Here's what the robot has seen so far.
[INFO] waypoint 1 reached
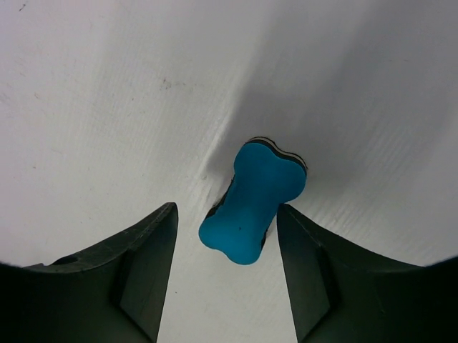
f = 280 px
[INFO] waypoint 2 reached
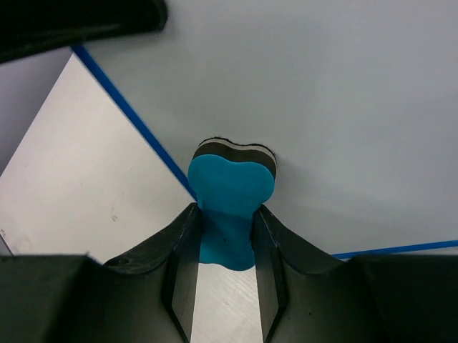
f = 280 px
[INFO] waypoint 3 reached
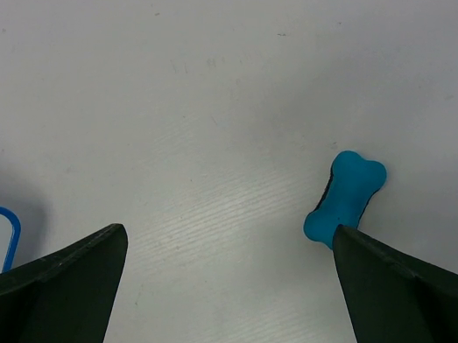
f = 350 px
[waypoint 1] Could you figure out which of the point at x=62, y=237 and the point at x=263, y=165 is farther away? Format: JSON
{"answer": "point at x=62, y=237"}

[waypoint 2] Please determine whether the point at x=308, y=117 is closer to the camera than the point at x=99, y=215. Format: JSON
{"answer": true}

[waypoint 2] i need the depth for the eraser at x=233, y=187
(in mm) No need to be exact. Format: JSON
{"answer_mm": 129}

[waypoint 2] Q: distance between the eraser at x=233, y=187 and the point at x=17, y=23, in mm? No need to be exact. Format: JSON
{"answer_mm": 102}

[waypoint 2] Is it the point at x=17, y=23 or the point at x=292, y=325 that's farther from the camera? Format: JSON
{"answer": "point at x=17, y=23"}

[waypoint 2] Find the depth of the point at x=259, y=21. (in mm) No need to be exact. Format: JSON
{"answer_mm": 100}

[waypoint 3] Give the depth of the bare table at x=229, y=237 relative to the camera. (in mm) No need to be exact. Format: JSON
{"answer_mm": 287}

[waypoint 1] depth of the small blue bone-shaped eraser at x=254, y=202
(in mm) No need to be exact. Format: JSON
{"answer_mm": 152}

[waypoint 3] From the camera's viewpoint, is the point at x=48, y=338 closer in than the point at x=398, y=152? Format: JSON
{"answer": true}

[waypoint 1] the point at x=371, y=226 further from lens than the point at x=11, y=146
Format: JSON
{"answer": false}

